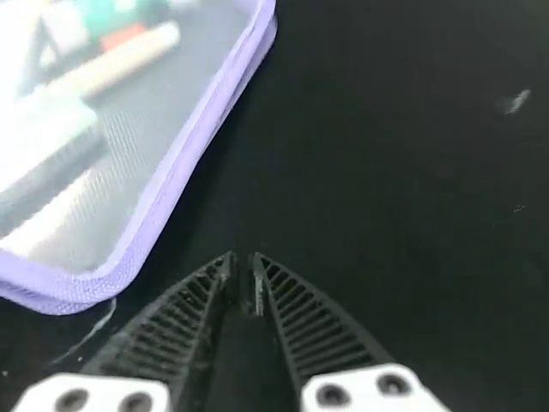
Pick the nearer of the spot at pixel (x=477, y=20) and the spot at pixel (x=111, y=231). Use a full sentence. Of the spot at pixel (x=477, y=20) and the spot at pixel (x=111, y=231), the camera is closer to the spot at pixel (x=111, y=231).
Work out how much farther the spot at pixel (x=482, y=58) lies from the camera than the spot at pixel (x=360, y=208) does. Use a full sentence. Behind the spot at pixel (x=360, y=208), at a greater camera distance, sits the spot at pixel (x=482, y=58), by 7 cm.
Give me the depth of the spot at pixel (x=33, y=76). Use a full sentence. From where the picture was taken, the spot at pixel (x=33, y=76) is about 18 cm away.
Find the distance between the spot at pixel (x=195, y=172) and the camera. Use a full sentence. Seen from the camera, the spot at pixel (x=195, y=172) lies at a depth of 19 cm.
